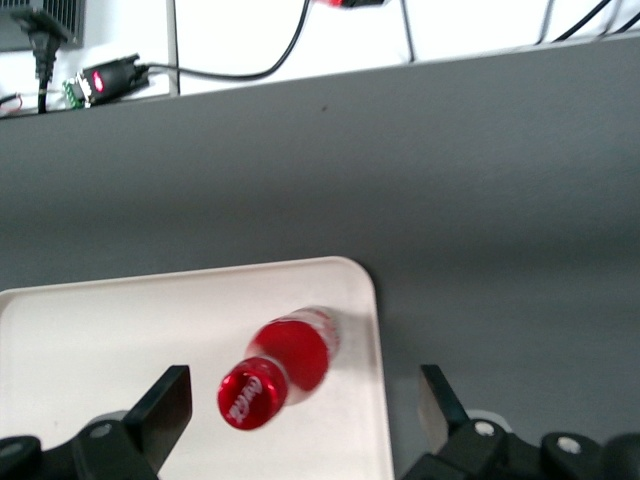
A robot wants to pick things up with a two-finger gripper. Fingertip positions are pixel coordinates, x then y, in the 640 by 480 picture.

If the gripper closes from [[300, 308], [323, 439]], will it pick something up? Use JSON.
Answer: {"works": false, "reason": "slips"}

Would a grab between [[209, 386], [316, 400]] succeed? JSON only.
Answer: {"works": true}

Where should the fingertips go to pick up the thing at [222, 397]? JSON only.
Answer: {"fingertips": [[230, 343], [301, 419]]}

